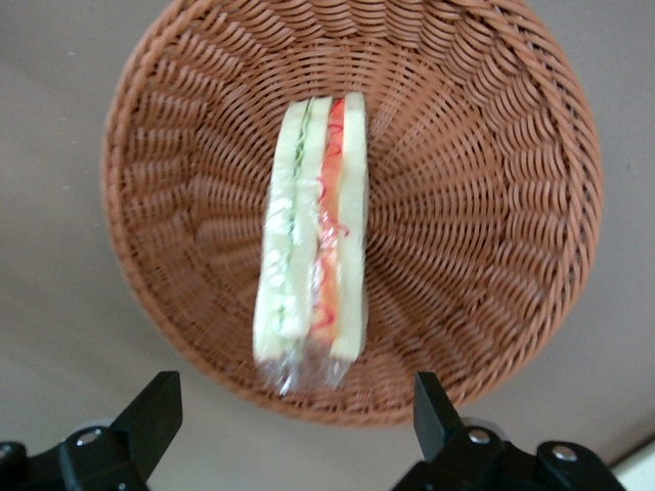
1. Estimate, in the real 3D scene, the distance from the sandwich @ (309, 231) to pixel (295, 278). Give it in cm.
~2.5 cm
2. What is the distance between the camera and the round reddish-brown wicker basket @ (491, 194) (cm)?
~25.2 cm
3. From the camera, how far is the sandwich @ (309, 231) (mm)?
~193 mm
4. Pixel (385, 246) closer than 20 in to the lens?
yes
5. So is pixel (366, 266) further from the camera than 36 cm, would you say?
no
